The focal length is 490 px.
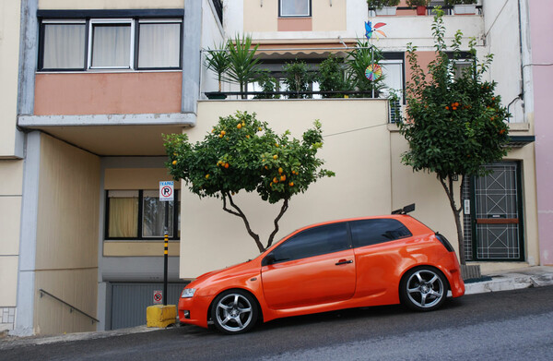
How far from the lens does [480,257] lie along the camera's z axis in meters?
11.3

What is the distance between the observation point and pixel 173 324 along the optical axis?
904 cm

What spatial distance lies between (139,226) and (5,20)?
6.27 meters

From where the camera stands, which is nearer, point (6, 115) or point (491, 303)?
point (491, 303)

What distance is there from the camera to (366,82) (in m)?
11.7

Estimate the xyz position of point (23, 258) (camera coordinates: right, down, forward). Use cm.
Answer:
(-547, 167, 1055)

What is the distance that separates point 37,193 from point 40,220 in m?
0.60

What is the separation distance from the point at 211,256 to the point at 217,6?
775 cm

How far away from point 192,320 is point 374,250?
2.92 metres

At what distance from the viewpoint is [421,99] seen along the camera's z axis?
32.7 feet

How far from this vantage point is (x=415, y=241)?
24.1 ft

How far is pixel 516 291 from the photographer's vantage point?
8680mm

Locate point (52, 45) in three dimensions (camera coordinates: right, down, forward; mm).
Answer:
(-5218, -3129, 11359)

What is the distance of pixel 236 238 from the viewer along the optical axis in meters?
11.0

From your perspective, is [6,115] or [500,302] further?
[6,115]

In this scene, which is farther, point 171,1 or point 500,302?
point 171,1

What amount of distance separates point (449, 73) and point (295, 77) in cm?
368

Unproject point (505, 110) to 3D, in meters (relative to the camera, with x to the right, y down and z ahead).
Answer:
(4.51, -1.38, 9.62)

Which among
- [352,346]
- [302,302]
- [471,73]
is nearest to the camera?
[352,346]

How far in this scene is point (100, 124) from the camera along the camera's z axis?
10.8 metres

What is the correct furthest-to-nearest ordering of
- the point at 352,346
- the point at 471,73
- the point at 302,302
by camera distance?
the point at 471,73 → the point at 302,302 → the point at 352,346

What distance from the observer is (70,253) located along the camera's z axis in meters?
12.4

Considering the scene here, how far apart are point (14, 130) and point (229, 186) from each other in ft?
17.5
